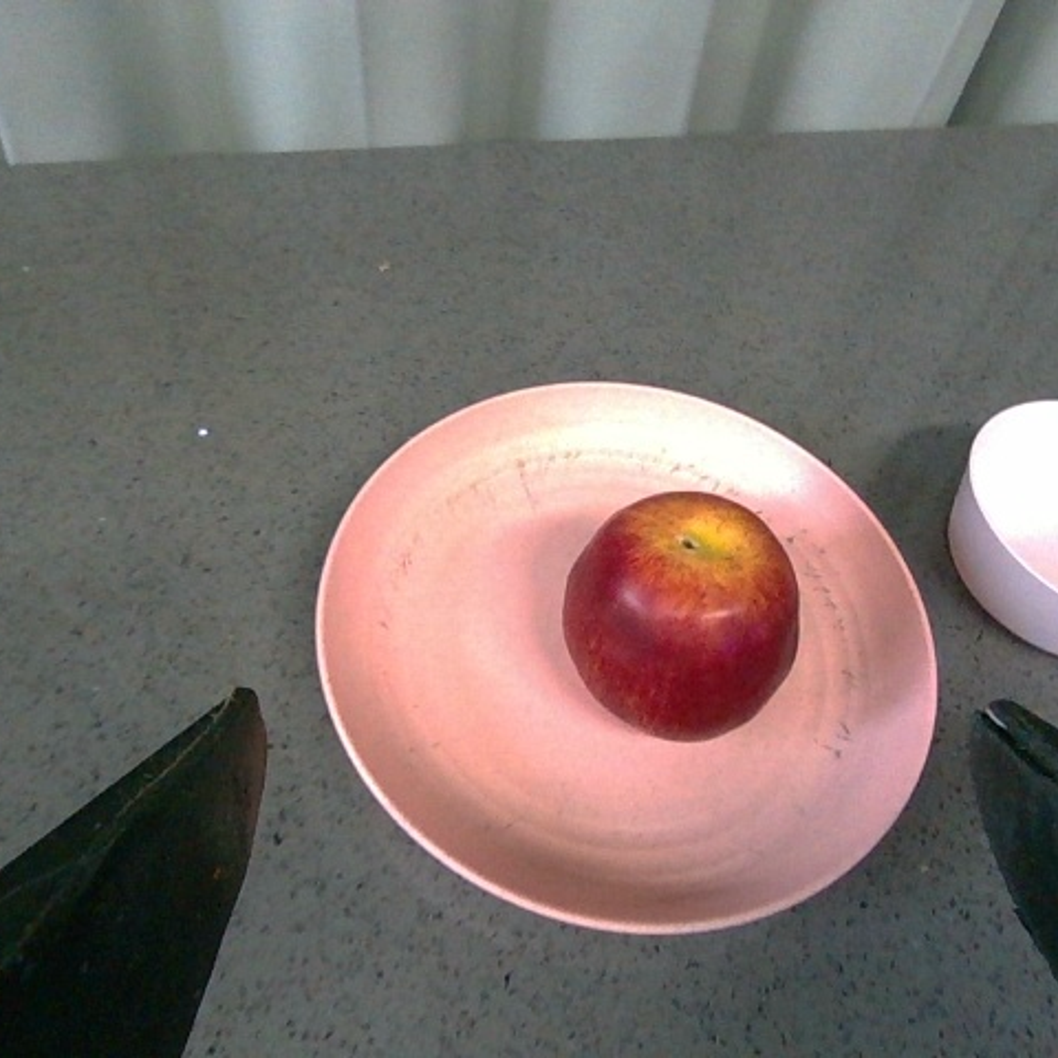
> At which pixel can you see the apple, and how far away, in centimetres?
(684,613), 26.8cm
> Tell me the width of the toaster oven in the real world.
I can't spot any toaster oven.
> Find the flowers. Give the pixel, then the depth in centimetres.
I don't see the flowers anywhere in the frame.
